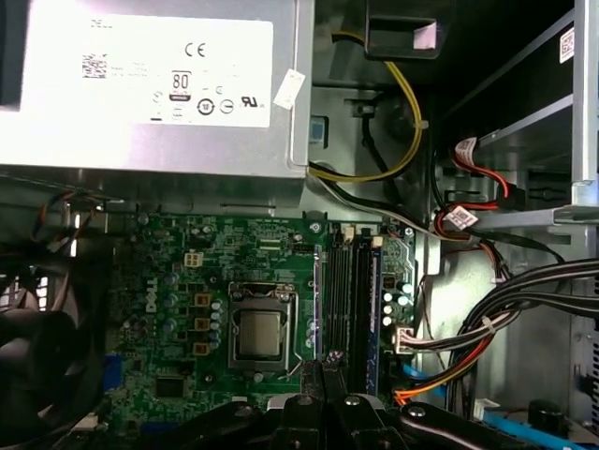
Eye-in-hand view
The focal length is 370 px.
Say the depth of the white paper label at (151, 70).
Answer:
145 millimetres
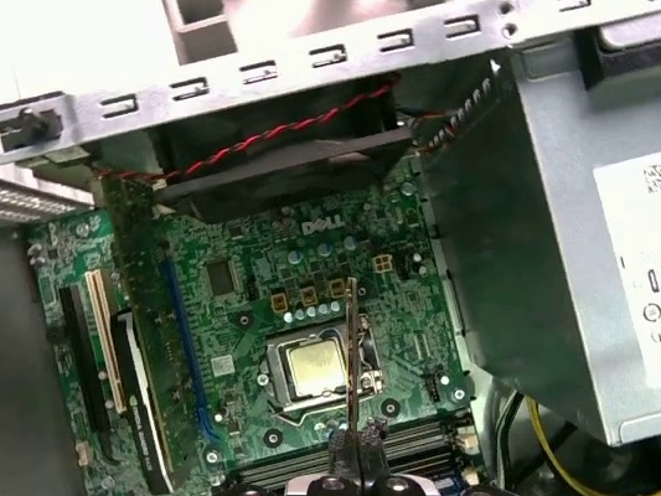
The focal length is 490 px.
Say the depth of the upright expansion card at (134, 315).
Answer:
231 millimetres
